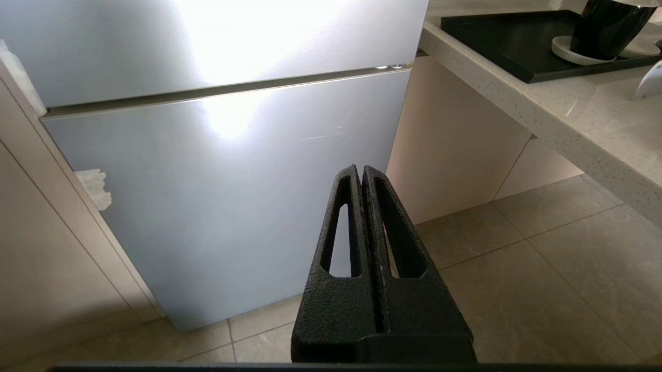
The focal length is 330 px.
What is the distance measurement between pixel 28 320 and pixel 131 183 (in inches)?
23.72

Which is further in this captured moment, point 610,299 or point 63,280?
point 610,299

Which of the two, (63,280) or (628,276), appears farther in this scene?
(628,276)

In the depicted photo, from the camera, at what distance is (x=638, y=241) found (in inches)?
53.95

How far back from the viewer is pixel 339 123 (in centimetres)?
67.4

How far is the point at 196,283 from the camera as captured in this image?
855 mm

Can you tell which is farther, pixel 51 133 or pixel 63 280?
pixel 63 280

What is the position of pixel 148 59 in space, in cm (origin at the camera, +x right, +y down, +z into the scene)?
(-25.2, -17.6, 46.7)

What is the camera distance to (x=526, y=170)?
1255 millimetres

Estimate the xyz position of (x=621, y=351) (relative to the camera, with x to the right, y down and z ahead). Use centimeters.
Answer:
(93.6, 53.3, 107.1)

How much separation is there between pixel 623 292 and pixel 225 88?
59.54 inches

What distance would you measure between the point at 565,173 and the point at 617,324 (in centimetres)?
59.1

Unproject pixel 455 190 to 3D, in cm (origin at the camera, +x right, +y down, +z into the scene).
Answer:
(43.9, 1.7, 117.6)

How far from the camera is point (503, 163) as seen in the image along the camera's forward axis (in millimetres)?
1165

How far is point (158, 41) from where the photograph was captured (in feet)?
1.495

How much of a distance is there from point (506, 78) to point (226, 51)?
0.432m

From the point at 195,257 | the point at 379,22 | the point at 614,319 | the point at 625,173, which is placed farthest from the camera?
the point at 614,319

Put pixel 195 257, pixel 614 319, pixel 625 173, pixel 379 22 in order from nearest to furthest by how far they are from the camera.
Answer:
1. pixel 625 173
2. pixel 379 22
3. pixel 195 257
4. pixel 614 319

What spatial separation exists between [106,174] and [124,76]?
184 mm

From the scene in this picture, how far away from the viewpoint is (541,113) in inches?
18.50

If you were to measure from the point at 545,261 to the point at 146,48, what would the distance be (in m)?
1.430

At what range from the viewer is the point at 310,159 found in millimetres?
711

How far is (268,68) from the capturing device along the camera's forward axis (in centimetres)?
54.0
